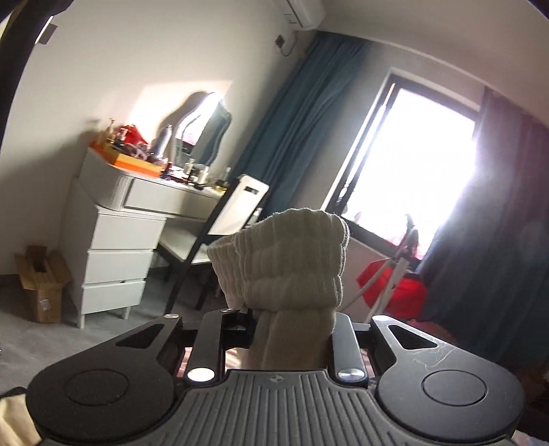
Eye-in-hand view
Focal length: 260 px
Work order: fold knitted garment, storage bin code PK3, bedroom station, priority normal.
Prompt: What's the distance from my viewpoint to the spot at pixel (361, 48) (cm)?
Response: approximately 166.3 centimeters

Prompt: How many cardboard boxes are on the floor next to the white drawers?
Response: There is one cardboard box on the floor there.

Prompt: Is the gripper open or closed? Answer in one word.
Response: Closed

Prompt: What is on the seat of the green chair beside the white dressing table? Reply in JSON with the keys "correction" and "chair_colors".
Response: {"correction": "The chair is not green; it has a white seat and back with a dark frame.", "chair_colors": ["white", "dark"]}

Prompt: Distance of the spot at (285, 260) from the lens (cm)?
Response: approximately 9.7 centimeters

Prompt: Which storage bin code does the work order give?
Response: Bin code PK3

